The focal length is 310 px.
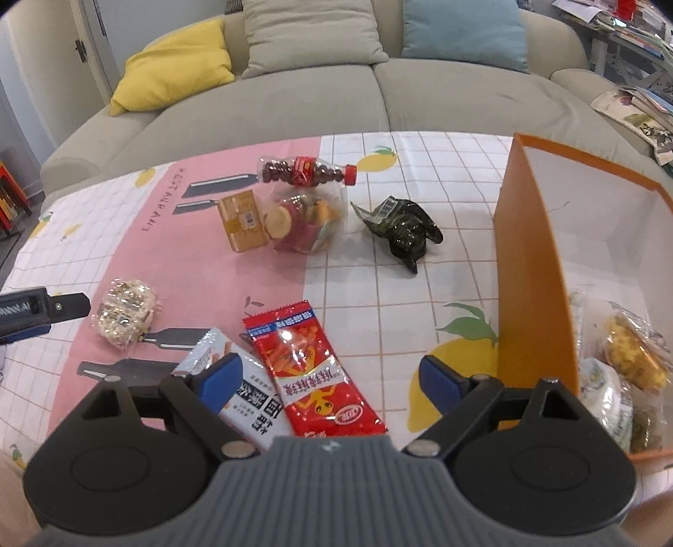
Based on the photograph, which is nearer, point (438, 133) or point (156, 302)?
point (156, 302)

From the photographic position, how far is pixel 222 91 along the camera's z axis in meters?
0.757

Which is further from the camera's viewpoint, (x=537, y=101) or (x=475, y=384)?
(x=537, y=101)

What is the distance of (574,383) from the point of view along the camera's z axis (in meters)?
0.108

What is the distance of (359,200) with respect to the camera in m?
0.383

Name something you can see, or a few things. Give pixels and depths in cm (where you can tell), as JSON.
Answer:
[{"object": "beige sofa", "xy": [336, 97], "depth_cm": 61.8}, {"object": "orange box", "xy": [532, 269], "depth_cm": 19.2}, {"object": "dark green packet", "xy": [406, 229], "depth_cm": 30.5}, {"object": "yellow box", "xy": [243, 219], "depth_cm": 32.2}, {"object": "white packet", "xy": [239, 385]}, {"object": "red snack packet", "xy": [313, 370], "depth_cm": 23.8}]

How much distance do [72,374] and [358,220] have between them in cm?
39.3

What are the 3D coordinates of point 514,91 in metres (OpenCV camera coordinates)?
(0.471, -0.495, 0.597)

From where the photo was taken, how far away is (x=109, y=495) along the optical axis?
0.115 feet

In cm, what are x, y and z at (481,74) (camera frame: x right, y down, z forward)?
(42.8, -59.5, 67.8)

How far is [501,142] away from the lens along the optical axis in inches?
18.08

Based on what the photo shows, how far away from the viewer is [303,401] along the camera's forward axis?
0.726 feet

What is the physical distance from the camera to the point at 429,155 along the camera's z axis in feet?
1.445

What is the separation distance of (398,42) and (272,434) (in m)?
1.157

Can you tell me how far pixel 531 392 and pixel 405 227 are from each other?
0.246 meters

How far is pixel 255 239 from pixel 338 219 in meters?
0.095

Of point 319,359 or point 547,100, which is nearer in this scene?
point 319,359

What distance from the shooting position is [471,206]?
35.6 centimetres
